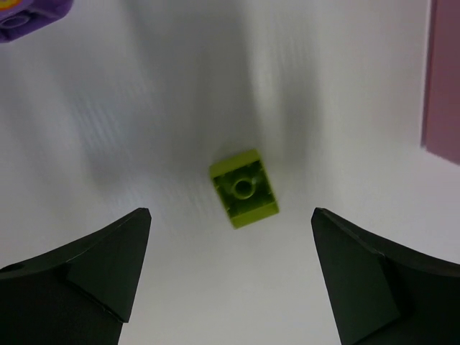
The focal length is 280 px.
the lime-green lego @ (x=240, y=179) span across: 30 millimetres.
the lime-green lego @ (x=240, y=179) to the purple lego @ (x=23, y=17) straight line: 129 millimetres.
